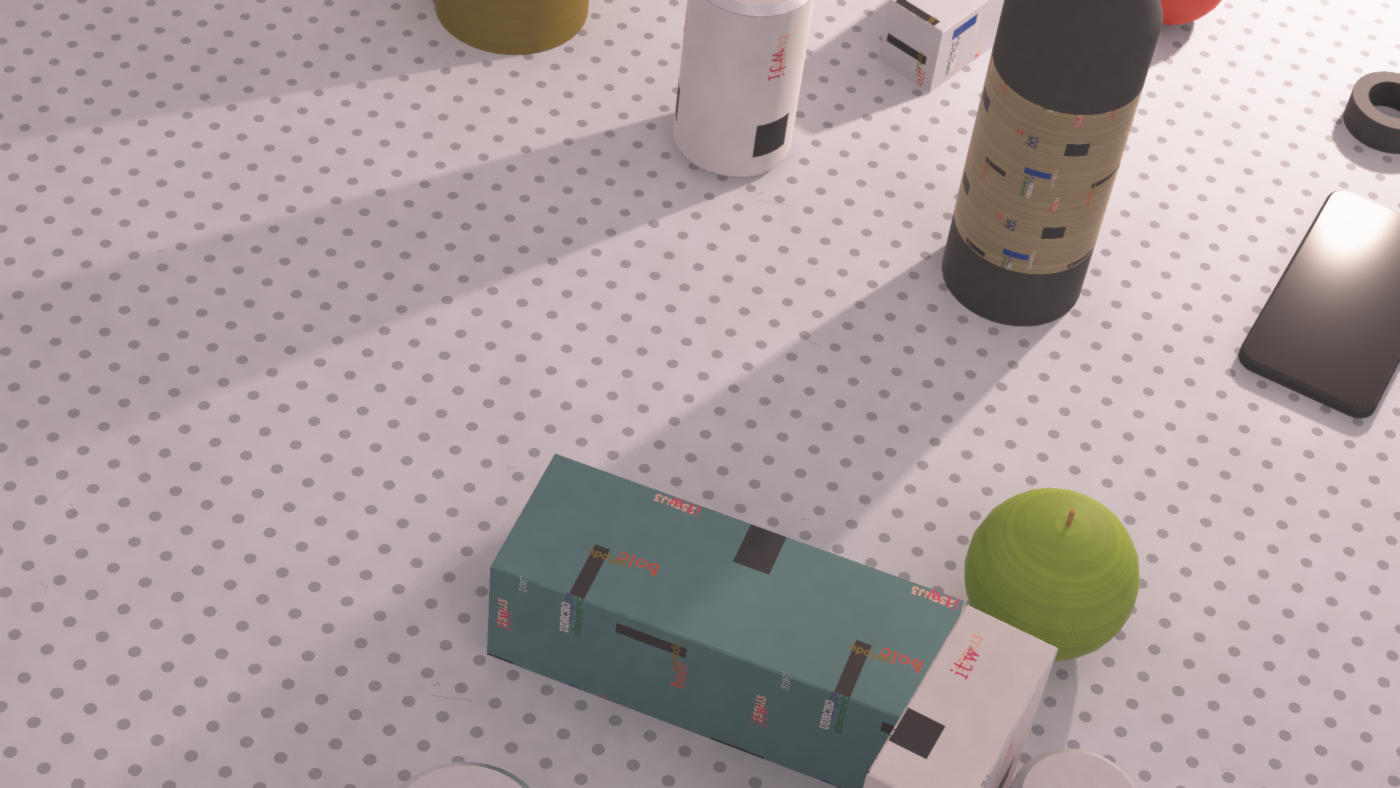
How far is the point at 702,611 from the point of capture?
1019 millimetres

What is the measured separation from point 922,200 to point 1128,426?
0.184 meters

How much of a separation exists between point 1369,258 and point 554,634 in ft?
1.730

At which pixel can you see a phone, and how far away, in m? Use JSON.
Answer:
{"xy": [1335, 310], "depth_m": 1.260}

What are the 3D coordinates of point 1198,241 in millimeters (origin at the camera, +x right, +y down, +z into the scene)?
(274, -84, 1297)

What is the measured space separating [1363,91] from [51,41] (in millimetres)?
749

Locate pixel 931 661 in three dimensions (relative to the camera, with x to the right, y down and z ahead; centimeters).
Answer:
(9.9, 11.5, 101.2)

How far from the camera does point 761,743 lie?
41.08 inches

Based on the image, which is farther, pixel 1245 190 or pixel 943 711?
pixel 1245 190

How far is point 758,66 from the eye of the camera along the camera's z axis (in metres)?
1.233

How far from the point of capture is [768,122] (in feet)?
4.157

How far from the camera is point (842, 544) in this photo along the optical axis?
3.728 feet

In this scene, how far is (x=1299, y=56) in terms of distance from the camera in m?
1.410

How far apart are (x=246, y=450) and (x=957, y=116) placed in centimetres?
46.0

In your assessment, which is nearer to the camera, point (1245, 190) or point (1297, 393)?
point (1297, 393)

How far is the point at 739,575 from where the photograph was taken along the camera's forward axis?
3.390 ft

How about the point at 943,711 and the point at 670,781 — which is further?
the point at 670,781

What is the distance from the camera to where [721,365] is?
120.6cm
